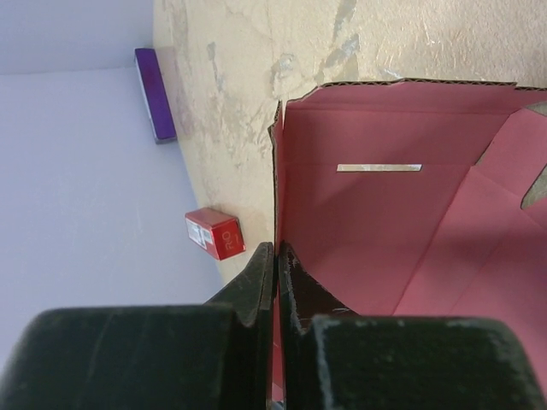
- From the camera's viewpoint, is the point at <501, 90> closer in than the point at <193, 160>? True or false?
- True.
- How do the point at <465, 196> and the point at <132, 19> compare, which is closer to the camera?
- Of the point at <465, 196> and the point at <132, 19>, the shallower in depth is the point at <465, 196>.
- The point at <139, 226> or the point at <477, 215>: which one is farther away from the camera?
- Looking at the point at <139, 226> and the point at <477, 215>, the one further back is the point at <139, 226>.
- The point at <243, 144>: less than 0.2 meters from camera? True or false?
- False.
